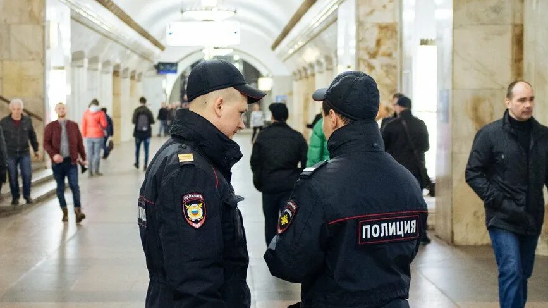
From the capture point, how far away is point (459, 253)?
11.4 m

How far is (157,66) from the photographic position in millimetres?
53998

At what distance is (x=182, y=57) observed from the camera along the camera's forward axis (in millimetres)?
60549

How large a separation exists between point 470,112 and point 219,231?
30.0 feet

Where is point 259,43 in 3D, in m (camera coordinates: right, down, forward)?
(-0.75, -5.73, 59.07)

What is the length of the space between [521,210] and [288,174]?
378cm

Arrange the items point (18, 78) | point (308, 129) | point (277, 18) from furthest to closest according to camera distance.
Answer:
point (277, 18) → point (308, 129) → point (18, 78)

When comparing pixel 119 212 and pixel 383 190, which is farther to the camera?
pixel 119 212

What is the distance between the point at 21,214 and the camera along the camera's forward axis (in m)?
15.8

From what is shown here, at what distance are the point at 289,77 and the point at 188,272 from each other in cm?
5587

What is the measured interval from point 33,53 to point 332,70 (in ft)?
39.9

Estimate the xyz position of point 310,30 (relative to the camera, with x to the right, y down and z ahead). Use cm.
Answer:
(104, -349, 3185)

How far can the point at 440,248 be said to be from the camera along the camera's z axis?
1192cm

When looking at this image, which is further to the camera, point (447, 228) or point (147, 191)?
point (447, 228)

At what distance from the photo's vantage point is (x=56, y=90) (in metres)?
24.3

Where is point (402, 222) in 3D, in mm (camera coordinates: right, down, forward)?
(415, 222, 3611)

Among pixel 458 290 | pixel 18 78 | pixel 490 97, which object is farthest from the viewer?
pixel 18 78

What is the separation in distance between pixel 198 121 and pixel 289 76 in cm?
5561

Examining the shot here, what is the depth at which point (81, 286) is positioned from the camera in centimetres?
928

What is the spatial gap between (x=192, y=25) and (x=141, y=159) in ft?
12.9

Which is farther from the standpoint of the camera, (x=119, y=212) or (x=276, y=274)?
(x=119, y=212)

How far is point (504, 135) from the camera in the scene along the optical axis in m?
6.38

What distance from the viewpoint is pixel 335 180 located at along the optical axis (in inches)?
139
